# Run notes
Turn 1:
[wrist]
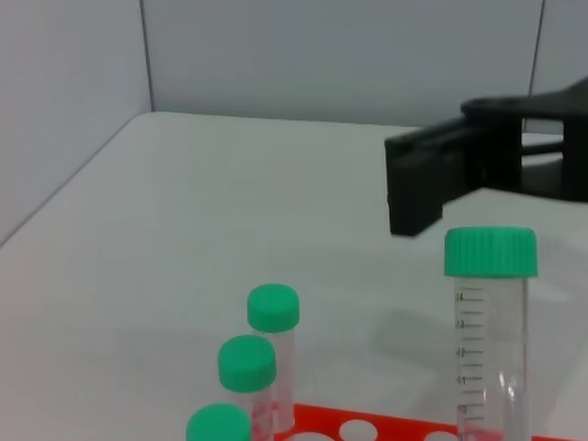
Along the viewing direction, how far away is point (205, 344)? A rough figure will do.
Roughly 46 centimetres.
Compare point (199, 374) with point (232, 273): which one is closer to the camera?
Point (199, 374).
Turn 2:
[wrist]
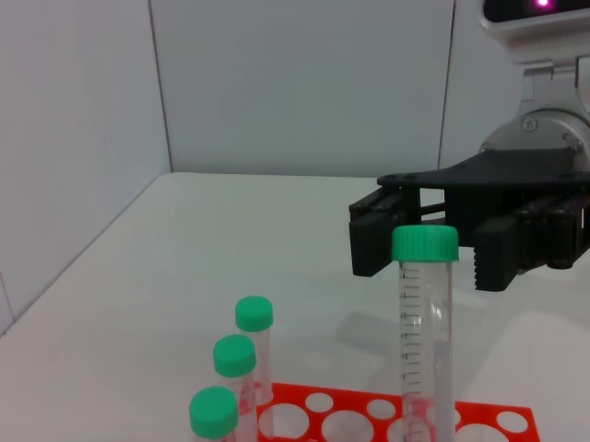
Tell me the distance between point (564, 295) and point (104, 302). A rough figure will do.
Roughly 42 centimetres.
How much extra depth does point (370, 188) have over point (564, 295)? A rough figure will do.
Roughly 22 centimetres.
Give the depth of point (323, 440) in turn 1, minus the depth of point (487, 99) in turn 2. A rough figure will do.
-37 centimetres.
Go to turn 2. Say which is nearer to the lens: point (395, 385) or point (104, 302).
Point (395, 385).
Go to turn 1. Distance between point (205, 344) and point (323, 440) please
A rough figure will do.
Roughly 15 centimetres.
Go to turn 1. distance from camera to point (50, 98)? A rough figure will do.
Roughly 60 centimetres.
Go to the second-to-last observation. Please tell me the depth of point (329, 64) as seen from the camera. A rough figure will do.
Roughly 74 centimetres.
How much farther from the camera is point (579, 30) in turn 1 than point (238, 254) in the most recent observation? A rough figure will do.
11 centimetres.
